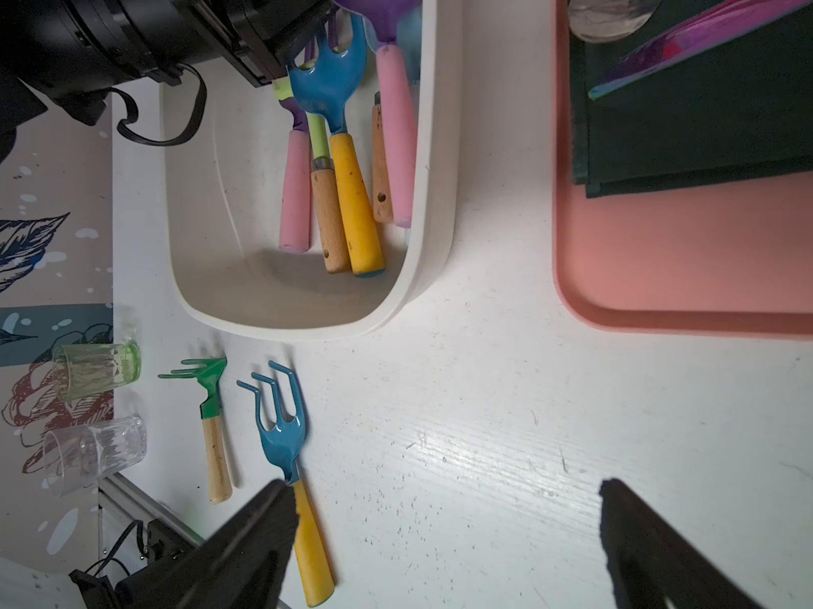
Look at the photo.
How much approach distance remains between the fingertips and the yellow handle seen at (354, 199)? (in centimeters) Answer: 20.5cm.
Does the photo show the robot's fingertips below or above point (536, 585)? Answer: The robot's fingertips appear above point (536, 585) in the photo.
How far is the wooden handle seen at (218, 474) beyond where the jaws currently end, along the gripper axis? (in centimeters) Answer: Still 20.0cm.
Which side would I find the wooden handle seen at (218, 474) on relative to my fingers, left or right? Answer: Left!
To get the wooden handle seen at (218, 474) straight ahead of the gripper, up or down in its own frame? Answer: For pointing at the wooden handle seen at (218, 474), the required vertical shift in the gripper's own frame is down.
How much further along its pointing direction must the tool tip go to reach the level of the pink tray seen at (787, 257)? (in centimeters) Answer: 9.7cm.
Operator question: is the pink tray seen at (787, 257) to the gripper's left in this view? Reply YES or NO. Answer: NO
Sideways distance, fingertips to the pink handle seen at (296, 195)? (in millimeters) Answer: Roughly 135mm to the left for the pink handle seen at (296, 195).
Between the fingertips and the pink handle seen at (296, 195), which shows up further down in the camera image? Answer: In the camera image, the fingertips appear further down.
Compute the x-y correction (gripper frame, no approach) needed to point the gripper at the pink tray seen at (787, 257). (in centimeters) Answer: The sideways and vertical offset from the gripper's axis to the pink tray seen at (787, 257) is 16.7cm to the right and 3.2cm up.
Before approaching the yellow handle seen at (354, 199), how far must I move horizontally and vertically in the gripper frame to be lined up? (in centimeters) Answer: In the end effector's frame, pointing the fingers straight at the yellow handle seen at (354, 199) calls for a shift of 6.9cm to the left and 3.6cm up.
